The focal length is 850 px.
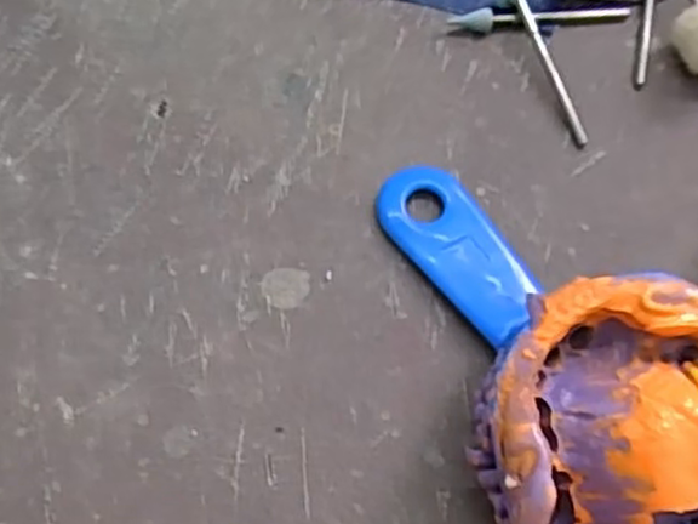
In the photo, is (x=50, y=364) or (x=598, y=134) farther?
(x=598, y=134)

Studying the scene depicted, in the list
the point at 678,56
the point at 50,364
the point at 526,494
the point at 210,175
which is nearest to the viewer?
the point at 526,494

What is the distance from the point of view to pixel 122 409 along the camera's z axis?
0.611ft

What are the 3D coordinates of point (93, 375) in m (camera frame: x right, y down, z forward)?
(-0.058, 0.026, 0.188)

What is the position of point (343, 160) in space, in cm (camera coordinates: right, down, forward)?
(-0.2, -2.4, 21.5)

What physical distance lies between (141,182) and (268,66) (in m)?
0.045

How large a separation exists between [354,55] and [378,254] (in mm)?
55

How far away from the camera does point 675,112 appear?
232mm

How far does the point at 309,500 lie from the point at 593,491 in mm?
58

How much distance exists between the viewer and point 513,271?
0.205 metres

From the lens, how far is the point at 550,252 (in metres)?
0.214

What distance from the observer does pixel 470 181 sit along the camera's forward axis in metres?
0.217

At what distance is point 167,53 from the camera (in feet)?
0.721

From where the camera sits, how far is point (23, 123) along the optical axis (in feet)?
0.683

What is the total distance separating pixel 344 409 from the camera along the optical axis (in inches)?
7.58

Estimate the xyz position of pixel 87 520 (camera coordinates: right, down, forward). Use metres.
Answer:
(-0.057, 0.056, 0.176)

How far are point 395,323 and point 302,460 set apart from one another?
0.129 feet

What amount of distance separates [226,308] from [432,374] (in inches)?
1.97

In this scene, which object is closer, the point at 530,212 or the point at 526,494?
the point at 526,494

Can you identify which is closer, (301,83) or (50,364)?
(50,364)

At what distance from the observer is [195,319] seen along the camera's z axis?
0.642 feet

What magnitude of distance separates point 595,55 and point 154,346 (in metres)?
0.136

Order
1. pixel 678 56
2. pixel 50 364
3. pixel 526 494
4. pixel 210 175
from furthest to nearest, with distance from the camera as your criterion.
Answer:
pixel 678 56, pixel 210 175, pixel 50 364, pixel 526 494
